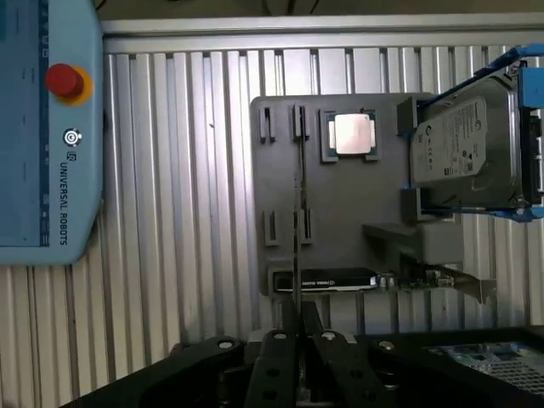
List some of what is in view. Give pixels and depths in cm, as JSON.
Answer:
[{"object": "teach pendant", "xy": [42, 127], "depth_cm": 31.9}, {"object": "ram", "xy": [297, 204], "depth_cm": 36.3}, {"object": "hard drive", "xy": [463, 140], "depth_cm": 27.4}, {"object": "green expansion card", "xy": [408, 279], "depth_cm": 30.7}, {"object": "grey fixture tray", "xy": [340, 195], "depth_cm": 36.7}, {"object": "processor chip", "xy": [353, 133], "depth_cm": 35.3}]

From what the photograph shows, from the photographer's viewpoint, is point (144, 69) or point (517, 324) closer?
point (144, 69)

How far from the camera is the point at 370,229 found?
348 mm

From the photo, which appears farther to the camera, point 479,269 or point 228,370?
point 479,269

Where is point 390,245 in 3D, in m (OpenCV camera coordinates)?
(0.132, 0.041, 0.371)

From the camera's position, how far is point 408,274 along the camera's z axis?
1.037 ft

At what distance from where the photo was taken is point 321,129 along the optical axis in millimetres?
355

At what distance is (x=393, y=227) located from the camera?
32.0cm

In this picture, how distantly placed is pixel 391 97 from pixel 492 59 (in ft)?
0.444

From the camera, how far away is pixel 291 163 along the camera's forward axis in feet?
1.194

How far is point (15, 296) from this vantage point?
0.359 m

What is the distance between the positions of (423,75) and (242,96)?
0.208m

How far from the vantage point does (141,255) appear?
14.31 inches

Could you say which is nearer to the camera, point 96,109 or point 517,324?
point 96,109

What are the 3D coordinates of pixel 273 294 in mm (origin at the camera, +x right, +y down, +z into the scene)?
(2, 87, 335)

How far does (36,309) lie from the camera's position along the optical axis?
361 millimetres

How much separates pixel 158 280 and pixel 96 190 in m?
0.115

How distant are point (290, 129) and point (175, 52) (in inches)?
6.01
